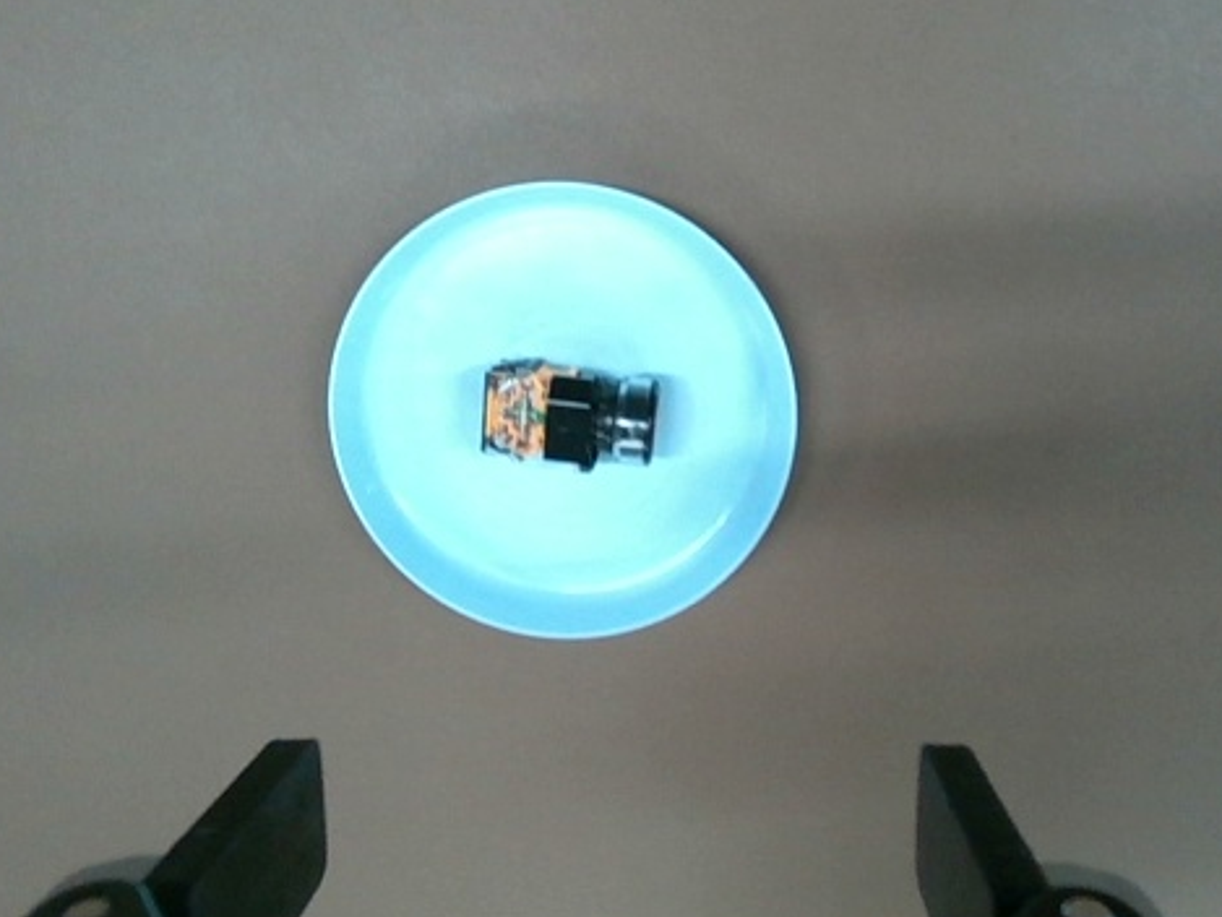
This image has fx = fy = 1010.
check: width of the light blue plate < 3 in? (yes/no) No.
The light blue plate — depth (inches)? 15.8 in.
